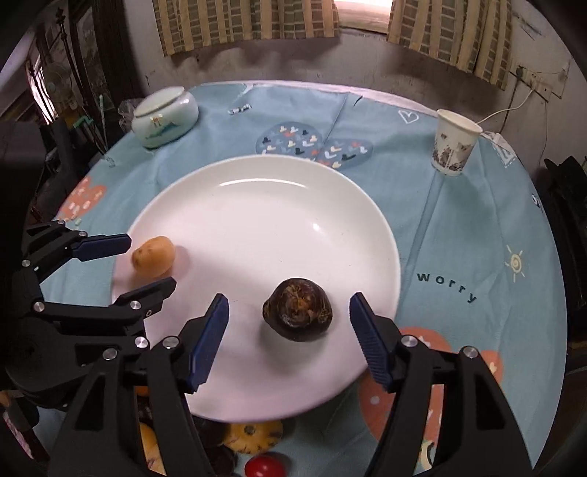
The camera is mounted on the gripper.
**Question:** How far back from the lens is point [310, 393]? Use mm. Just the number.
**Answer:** 117

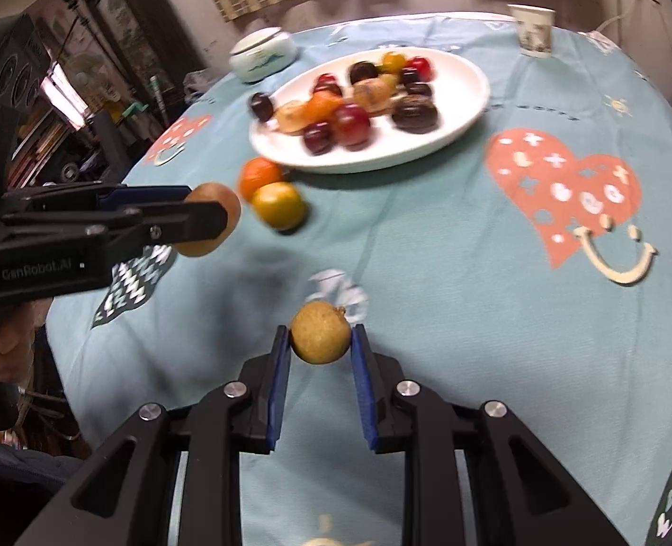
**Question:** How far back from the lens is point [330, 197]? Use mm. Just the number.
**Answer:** 234

